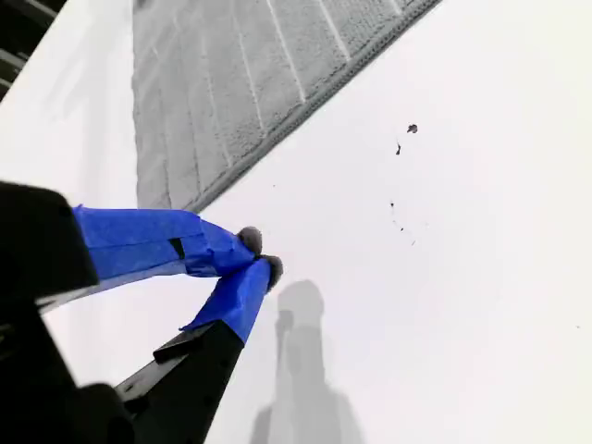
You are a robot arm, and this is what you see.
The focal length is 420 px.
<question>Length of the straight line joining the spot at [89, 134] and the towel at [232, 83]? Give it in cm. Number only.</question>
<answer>22.4</answer>
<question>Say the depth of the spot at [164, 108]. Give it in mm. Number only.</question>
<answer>288</answer>
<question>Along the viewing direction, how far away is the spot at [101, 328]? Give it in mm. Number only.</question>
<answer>252</answer>
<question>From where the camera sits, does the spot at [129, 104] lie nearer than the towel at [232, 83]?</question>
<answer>nope</answer>
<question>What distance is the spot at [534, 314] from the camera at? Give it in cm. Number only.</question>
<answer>10.7</answer>
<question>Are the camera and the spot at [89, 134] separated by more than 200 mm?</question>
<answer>yep</answer>
